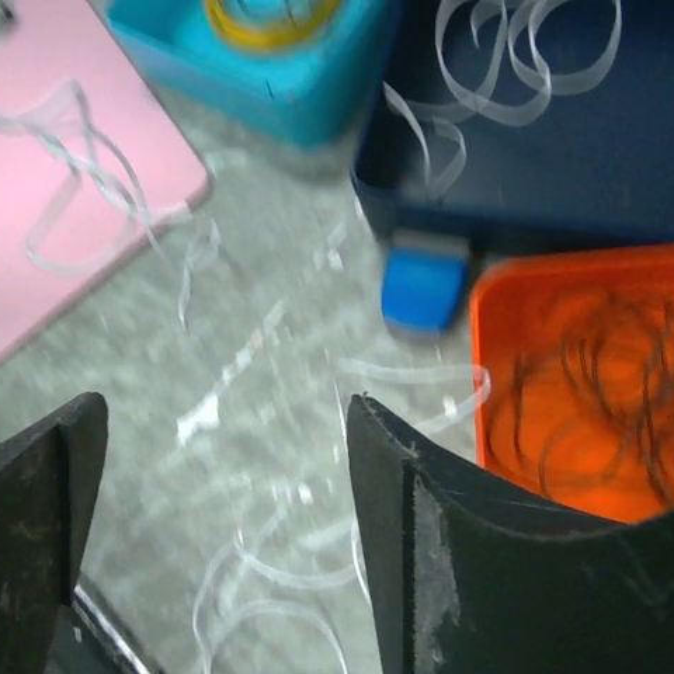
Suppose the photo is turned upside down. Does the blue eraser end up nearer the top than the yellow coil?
yes
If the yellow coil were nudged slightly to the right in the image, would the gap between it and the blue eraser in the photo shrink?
yes
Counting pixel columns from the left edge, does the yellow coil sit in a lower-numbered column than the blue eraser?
yes
